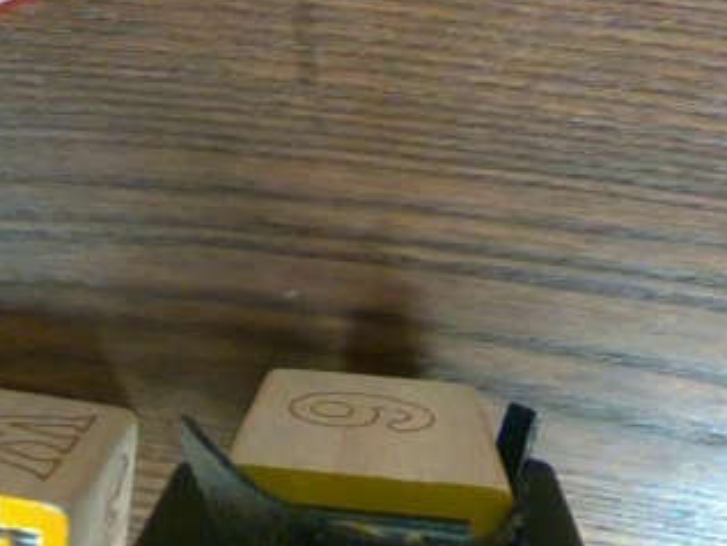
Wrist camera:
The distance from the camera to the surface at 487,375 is 12.2 cm.
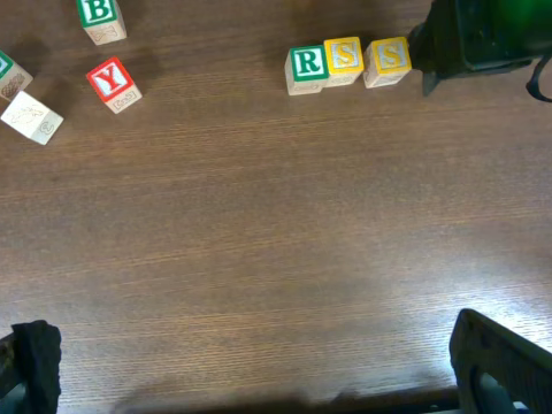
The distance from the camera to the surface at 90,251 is 31.6 cm.
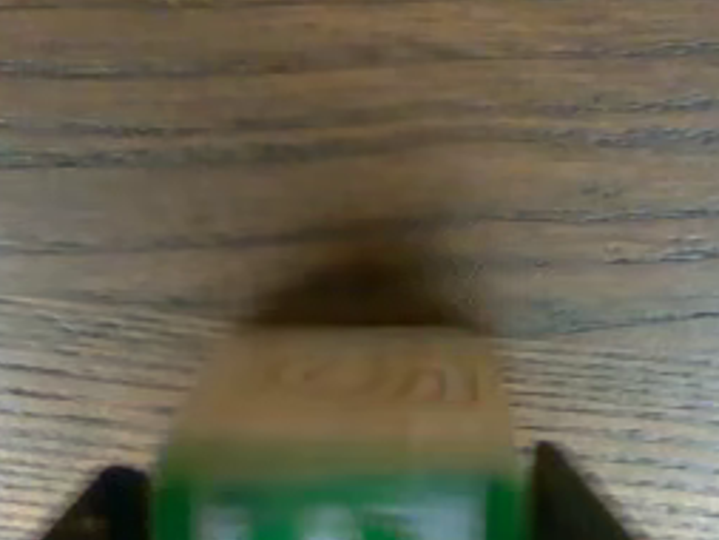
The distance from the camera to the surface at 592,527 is 7.7 cm.
